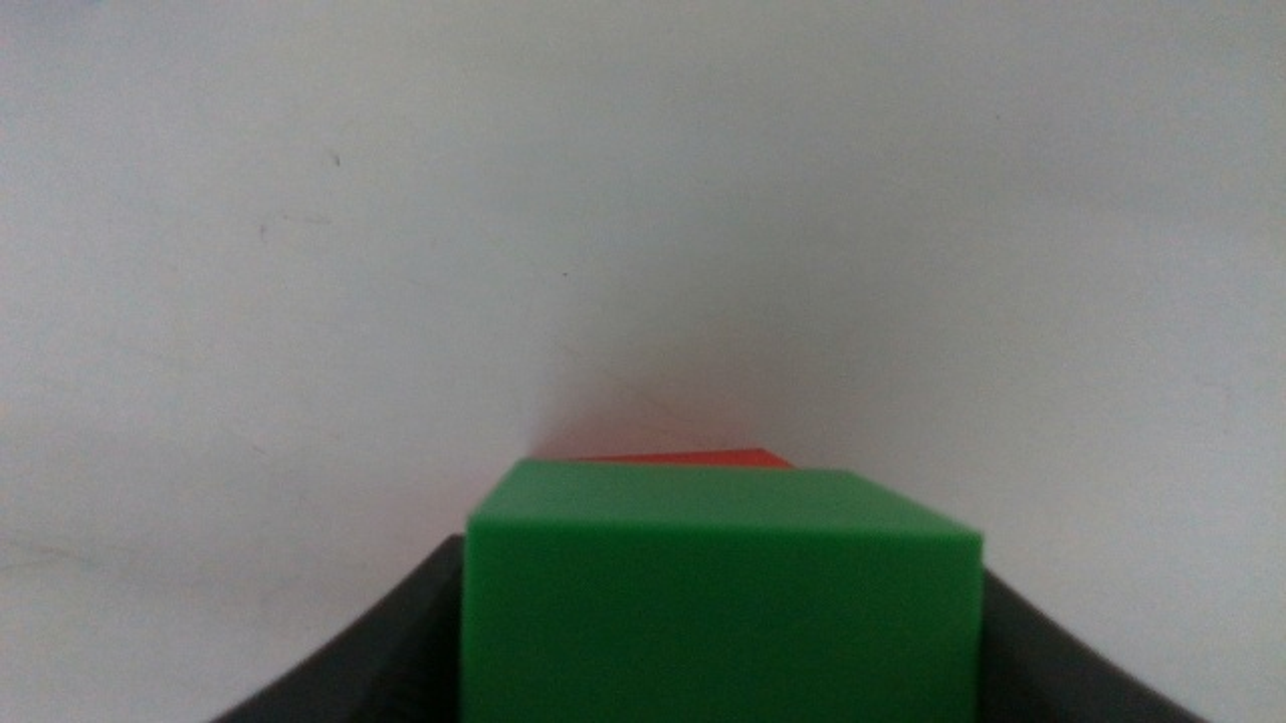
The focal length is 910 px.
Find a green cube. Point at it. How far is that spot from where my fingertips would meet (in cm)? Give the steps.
Where the fingertips would meet: pixel (685, 611), depth ≈ 11.9 cm
Green cube: pixel (694, 593), depth ≈ 9.0 cm
Forward = object depth - fingertip depth = 9.0 - 11.9 = -2.9 cm
Right of the fingertips ≈ -0.1 cm
Down from the fingertips ≈ -1.0 cm
Straight-line distance = √(forward² + right² + down²) = √((-2.9)² + (-0.1)² + (-1.0)²) = 3.1 cm
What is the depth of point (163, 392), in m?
0.174
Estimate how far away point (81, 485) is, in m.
0.172
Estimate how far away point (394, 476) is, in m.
0.177
